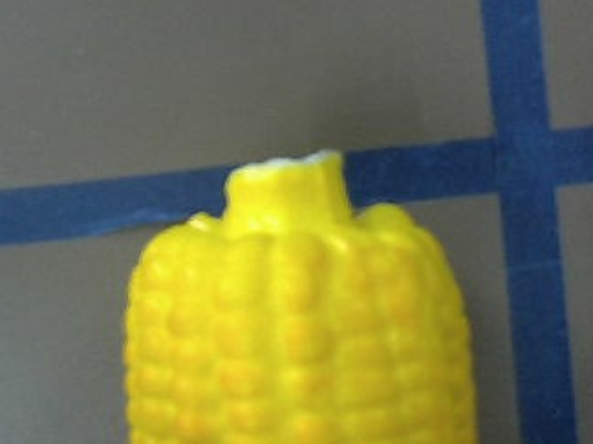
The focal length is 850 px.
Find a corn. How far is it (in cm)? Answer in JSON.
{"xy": [304, 428], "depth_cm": 11.0}
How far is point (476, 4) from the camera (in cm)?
14.9
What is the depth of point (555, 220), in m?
0.152
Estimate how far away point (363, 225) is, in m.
0.120
